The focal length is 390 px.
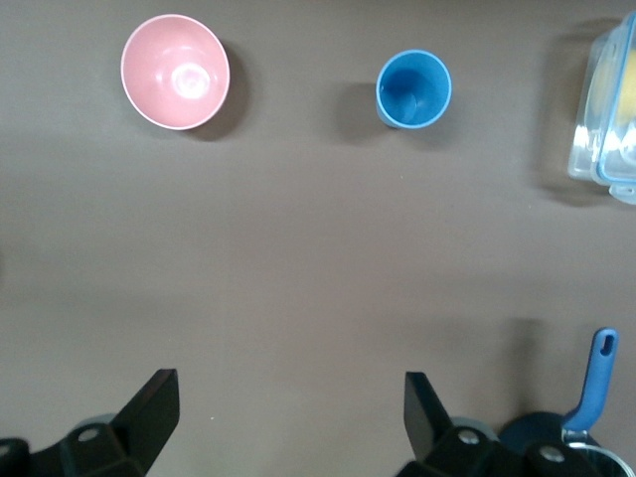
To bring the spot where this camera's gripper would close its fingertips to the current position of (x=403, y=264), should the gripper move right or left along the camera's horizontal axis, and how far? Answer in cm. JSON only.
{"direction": "right", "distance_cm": 13.4}

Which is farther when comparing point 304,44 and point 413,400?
point 304,44

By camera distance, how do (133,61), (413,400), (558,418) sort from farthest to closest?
(558,418) > (133,61) > (413,400)

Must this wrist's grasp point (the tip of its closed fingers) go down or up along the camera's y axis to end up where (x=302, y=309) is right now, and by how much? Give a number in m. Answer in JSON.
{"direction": "down", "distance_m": 0.045}

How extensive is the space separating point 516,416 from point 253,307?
44.8 cm

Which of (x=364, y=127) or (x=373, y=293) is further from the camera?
(x=373, y=293)

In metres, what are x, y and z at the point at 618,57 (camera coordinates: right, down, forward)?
(0.364, -0.224, 0.466)

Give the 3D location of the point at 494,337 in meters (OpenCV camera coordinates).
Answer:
(0.265, 0.148, 0.583)

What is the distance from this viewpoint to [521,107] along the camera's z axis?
53.0 centimetres

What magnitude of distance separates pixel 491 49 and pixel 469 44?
0.031 meters

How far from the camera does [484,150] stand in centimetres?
54.0

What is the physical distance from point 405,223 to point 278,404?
1.134 ft

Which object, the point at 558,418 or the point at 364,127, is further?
the point at 558,418

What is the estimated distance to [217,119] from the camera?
539 mm

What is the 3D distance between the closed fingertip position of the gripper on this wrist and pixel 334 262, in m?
0.406

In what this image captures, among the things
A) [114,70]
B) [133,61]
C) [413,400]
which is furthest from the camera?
[114,70]

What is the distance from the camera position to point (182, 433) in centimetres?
61.6

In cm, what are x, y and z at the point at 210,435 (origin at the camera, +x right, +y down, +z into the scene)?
(-17.8, 31.6, 61.6)

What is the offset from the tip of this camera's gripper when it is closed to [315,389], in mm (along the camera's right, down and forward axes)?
(3, 173, 436)

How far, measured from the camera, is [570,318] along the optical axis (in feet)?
1.891

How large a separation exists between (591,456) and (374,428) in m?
0.295

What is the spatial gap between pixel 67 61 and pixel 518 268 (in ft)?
2.326

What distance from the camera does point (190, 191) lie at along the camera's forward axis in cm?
55.5

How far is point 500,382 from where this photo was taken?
59.4cm

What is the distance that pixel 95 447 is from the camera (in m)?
0.100

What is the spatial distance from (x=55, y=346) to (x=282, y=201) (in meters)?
0.426

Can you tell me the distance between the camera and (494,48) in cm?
51.9
